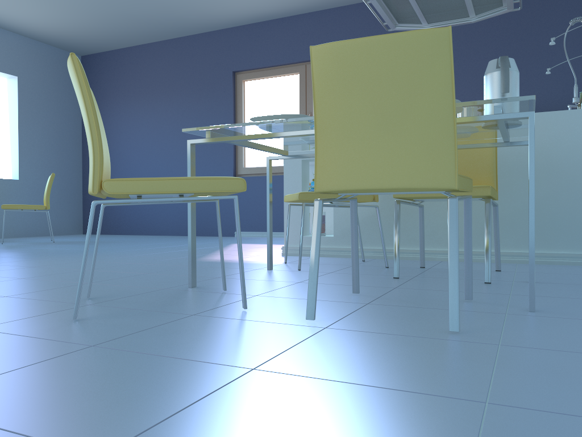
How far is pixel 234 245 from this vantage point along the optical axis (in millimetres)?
4400

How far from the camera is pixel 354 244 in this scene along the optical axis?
1.69 m

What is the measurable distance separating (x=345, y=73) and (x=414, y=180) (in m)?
0.31

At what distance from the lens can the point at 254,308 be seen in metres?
1.48

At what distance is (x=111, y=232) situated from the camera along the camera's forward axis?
22.5ft

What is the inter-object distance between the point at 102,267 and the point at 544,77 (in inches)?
163

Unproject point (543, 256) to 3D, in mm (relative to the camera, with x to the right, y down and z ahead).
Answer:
(1321, 198, 2642)

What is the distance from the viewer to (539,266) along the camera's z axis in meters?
2.58

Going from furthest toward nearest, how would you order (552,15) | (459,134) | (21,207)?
1. (21,207)
2. (552,15)
3. (459,134)

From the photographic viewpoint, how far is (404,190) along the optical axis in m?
1.26

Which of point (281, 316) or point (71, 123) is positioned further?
point (71, 123)

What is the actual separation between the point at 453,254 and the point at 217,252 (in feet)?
8.45

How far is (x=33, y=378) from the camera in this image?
2.81 ft

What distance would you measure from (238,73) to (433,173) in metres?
5.22

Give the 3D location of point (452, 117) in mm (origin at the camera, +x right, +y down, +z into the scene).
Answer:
(379, -237, 1186)

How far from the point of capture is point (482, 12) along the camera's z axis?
3.29 metres

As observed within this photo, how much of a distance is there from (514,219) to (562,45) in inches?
107

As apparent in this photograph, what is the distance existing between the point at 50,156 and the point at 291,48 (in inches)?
137

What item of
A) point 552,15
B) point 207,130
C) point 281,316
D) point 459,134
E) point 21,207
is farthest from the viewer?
point 21,207

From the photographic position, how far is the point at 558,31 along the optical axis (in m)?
4.55

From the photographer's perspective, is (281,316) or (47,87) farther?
(47,87)

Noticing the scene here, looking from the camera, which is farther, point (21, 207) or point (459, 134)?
point (21, 207)

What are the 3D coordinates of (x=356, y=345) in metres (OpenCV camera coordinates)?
(0.14, 0.27, 1.05)
